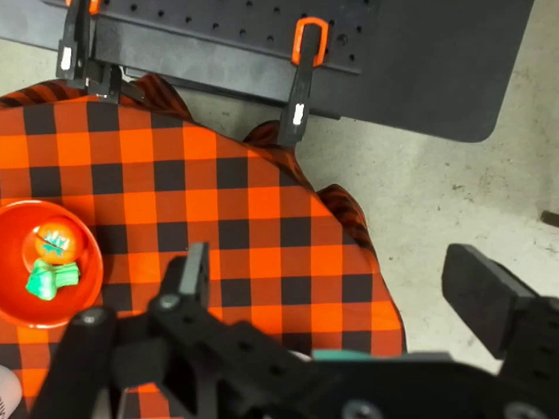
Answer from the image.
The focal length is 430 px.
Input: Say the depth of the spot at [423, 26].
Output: 39.2 cm
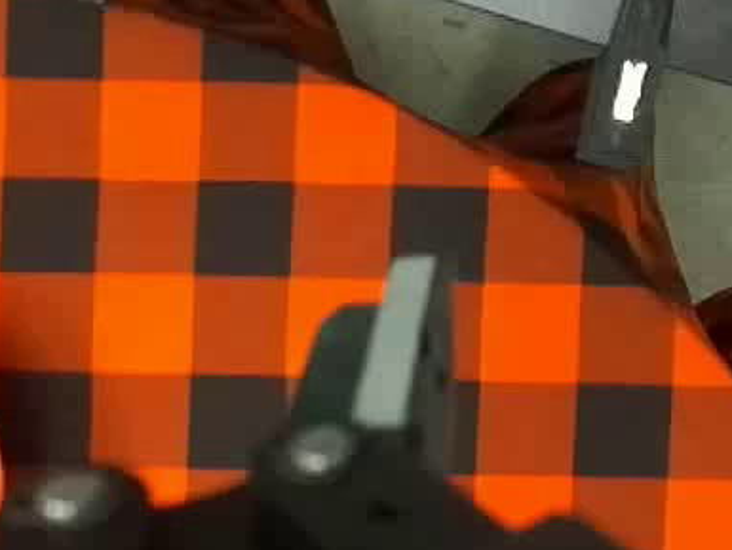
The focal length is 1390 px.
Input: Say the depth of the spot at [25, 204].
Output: 61.4 cm
